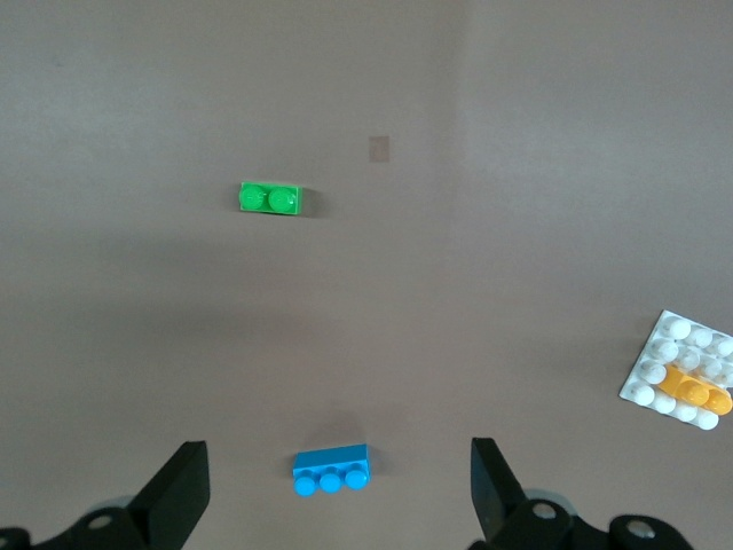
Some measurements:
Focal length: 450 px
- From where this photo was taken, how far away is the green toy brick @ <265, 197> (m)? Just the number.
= 0.482
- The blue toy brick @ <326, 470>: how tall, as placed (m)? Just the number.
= 0.049
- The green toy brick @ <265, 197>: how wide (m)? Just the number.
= 0.030
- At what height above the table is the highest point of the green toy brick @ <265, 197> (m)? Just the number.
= 0.051
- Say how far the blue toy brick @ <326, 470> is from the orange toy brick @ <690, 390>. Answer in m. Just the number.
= 0.453
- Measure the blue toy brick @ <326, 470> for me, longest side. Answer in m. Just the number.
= 0.094
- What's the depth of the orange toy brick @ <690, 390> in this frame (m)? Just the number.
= 0.532
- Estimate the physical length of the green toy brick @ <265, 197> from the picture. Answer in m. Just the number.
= 0.066
